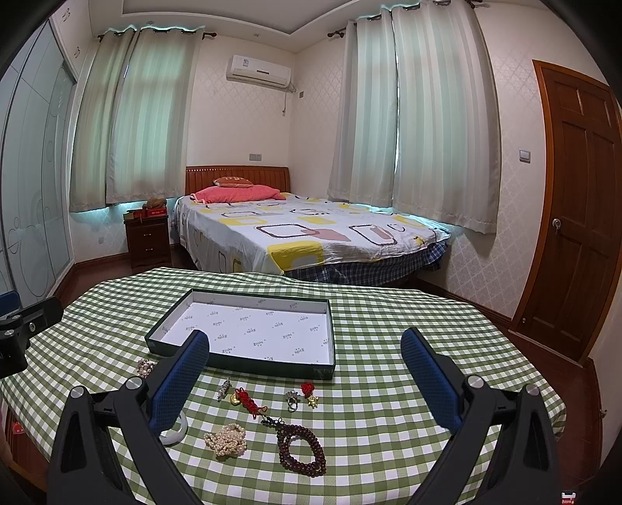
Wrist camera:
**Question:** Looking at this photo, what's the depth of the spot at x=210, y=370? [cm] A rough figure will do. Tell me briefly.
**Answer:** The estimated depth of the spot at x=210, y=370 from the camera is 34 centimeters.

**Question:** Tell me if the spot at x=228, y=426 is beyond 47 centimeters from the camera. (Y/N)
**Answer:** N

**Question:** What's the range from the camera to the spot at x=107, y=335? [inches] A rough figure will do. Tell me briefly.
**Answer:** The spot at x=107, y=335 lies at roughly 14 inches from the camera.

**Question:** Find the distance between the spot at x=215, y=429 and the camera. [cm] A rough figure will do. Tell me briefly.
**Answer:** From where the picture was taken, the spot at x=215, y=429 is about 24 centimeters away.

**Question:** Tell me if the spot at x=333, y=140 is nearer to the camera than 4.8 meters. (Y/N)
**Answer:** Y

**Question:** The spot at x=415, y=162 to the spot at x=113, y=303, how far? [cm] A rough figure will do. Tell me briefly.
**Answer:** Going straight from the spot at x=415, y=162 to the spot at x=113, y=303 covers 198 centimeters.

